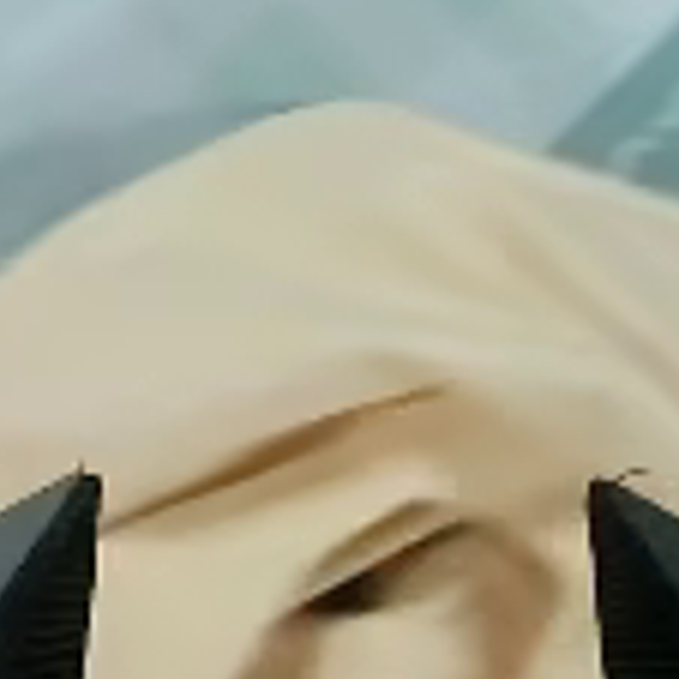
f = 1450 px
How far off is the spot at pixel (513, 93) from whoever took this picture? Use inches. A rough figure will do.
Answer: 17 inches
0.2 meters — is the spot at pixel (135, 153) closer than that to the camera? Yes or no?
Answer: No
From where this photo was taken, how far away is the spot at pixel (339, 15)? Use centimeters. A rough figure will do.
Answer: 41 centimeters
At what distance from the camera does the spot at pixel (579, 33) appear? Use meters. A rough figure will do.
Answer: 0.43 meters
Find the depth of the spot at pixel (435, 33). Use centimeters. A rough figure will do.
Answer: 42 centimeters
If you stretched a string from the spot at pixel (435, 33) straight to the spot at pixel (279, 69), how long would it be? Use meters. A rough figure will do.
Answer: 0.05 meters
